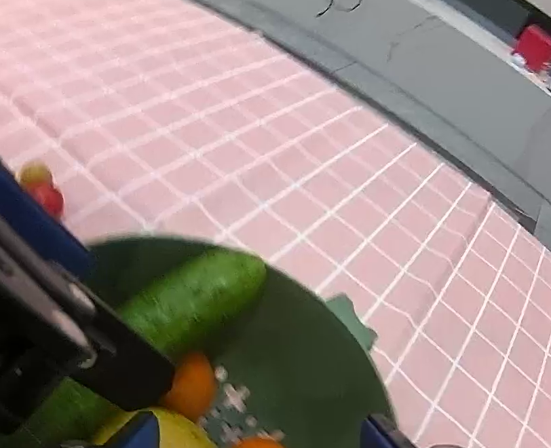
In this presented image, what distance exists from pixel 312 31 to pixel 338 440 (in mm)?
1694

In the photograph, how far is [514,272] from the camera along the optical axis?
45.9 cm

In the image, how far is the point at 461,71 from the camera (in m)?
1.507

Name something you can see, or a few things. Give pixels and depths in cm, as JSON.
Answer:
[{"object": "bowl", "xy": [324, 362], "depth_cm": 24.1}, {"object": "cucumber", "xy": [195, 301], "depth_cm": 21.2}]

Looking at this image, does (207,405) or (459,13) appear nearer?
(207,405)

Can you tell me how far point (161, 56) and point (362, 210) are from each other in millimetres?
271

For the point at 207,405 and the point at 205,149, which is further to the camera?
the point at 205,149

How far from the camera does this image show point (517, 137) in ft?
4.871

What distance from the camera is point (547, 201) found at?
4.946 ft

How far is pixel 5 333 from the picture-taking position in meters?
0.067

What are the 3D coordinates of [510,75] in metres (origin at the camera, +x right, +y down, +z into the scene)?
(0.722, -0.484, 1.417)

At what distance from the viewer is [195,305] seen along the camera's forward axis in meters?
0.211

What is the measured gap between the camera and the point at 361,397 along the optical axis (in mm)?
224

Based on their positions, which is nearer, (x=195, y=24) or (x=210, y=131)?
(x=210, y=131)

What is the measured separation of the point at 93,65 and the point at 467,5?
1.600 m

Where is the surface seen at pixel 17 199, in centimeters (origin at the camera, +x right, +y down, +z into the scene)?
(-7.6, -0.9, 13.7)

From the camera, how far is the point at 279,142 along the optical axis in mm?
468

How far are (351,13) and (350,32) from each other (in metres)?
0.072
